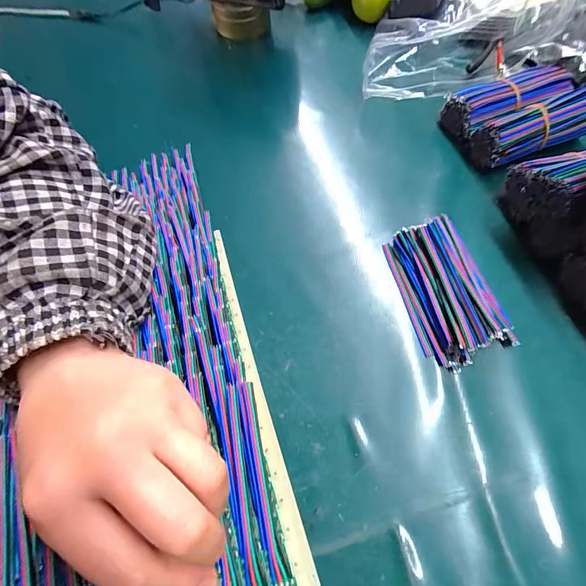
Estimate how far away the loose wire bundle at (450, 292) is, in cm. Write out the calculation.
Edges: (415, 225), (471, 363)
True span ≈ 10.8 cm
Span in pixels = sqrt((471 - 415)^2 + (363 - 225)^2) = 149 px
Focal length ≈ 360 px
Distance from the camera = focal length * true span / span in pixels = 360 * 10.8 / 149 = 26.1 cm
